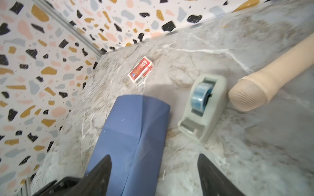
How much should the hand move in the plane normal to the approach direction to point right at the pale wooden pestle at (254, 88) (metres)?
Answer: Shift it 0.145 meters to the right and 0.027 meters up.
Would the gripper still be short of the pale wooden pestle at (254, 88) after advancing 0.1 meters in the direction it points? Write 1 for yes and 0 for no.
Answer: 0
